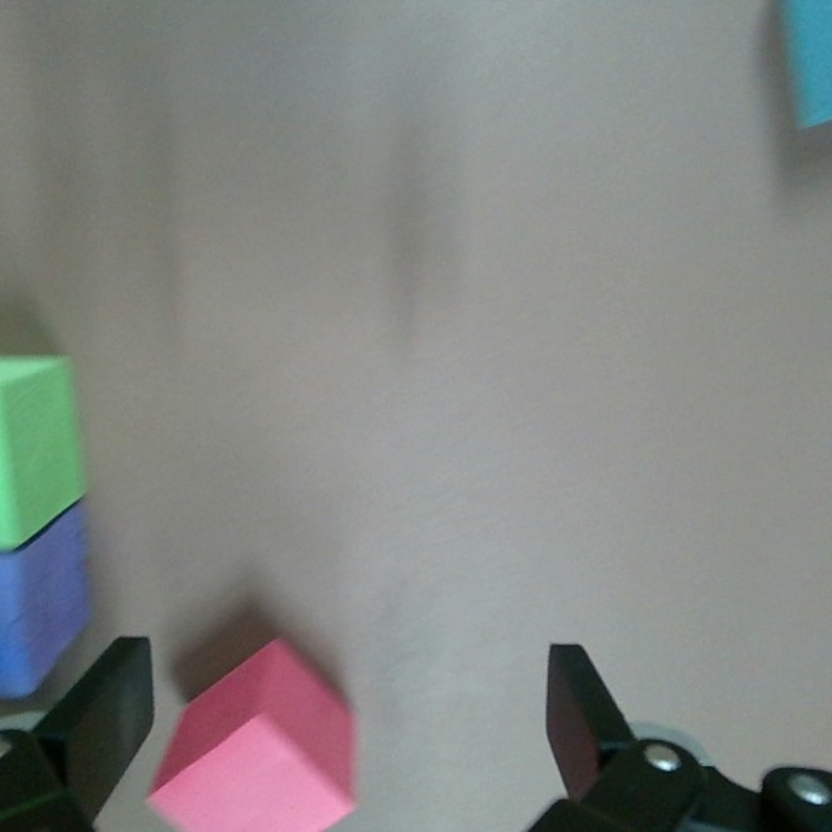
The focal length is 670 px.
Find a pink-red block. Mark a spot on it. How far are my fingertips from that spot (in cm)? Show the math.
Where the fingertips would meet: at (351, 677), depth: about 16.4 cm
Pink-red block: at (259, 758), depth: about 26.4 cm
Forward = object depth - fingertip depth = 26.4 - 16.4 = 10.0 cm
Right of the fingertips: about -4.3 cm
Down from the fingertips: about 7.0 cm
Straight-line distance = sqrt(forward^2 + right^2 + down^2) = sqrt(10.0^2 + (-4.3)^2 + 7.0^2) = 12.9 cm
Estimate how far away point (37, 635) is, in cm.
26.1
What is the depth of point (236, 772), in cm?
26.5
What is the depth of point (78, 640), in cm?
31.5
